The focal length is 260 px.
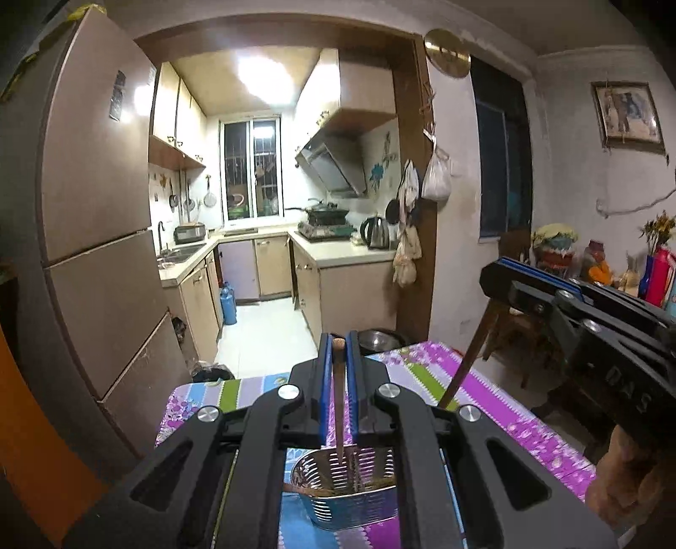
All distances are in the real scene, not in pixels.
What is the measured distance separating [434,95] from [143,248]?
153.3 cm

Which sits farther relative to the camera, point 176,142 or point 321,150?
point 321,150

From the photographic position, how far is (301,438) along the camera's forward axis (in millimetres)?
65

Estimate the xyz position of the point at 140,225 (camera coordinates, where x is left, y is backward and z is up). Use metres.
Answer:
(0.704, -0.707, 0.193)

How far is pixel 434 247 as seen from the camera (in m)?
1.31

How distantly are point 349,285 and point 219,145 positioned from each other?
2529 mm

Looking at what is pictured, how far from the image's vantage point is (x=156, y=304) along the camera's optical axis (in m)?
0.81

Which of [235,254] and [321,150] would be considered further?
[235,254]

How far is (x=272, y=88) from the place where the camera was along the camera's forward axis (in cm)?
204.6

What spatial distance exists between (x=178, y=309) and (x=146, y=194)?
0.76 m

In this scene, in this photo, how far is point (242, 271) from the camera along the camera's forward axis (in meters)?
2.73

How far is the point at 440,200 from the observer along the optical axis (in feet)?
3.95

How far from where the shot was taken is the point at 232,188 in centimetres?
295.2

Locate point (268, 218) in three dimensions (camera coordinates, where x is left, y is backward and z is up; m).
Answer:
(0.915, -3.220, 0.798)

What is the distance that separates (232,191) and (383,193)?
212.3 cm

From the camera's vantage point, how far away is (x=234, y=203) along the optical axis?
3025mm

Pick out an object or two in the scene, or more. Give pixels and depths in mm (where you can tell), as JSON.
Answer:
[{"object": "floral tablecloth", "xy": [499, 406], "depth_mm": 442}, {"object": "wooden chair", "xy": [511, 321], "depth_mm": 1469}, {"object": "slotted metal utensil holder", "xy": [351, 490]}, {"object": "thin brown wooden utensil handle", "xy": [339, 406]}]

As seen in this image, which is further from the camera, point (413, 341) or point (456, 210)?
point (413, 341)
